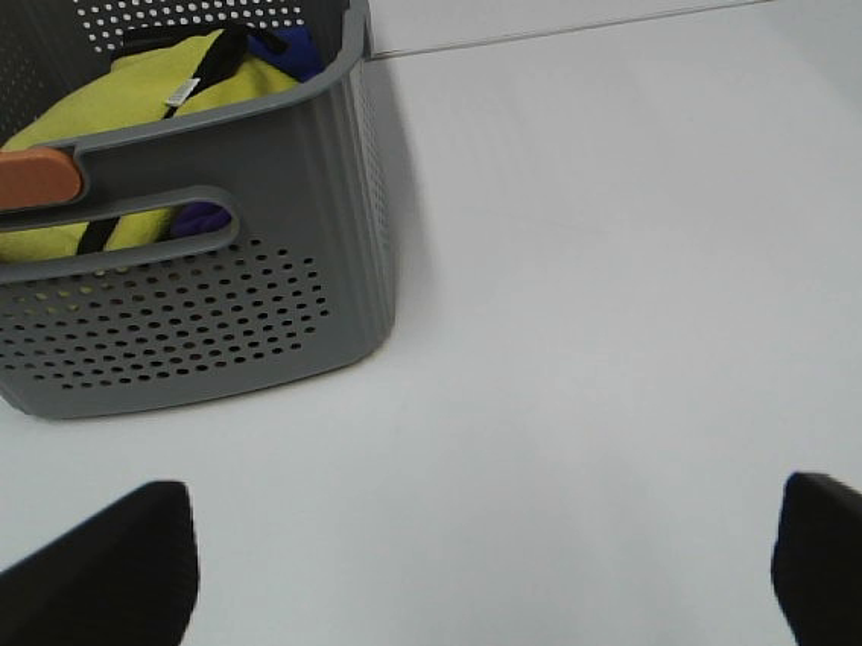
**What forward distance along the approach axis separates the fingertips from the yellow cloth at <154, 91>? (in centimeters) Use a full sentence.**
For the fingertips to be even with the yellow cloth at <154, 91>, the arm must advance 38.9 cm.

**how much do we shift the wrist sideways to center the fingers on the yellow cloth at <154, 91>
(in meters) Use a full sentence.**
For the fingers to line up with the yellow cloth at <154, 91>, the hand should shift 0.197 m left.

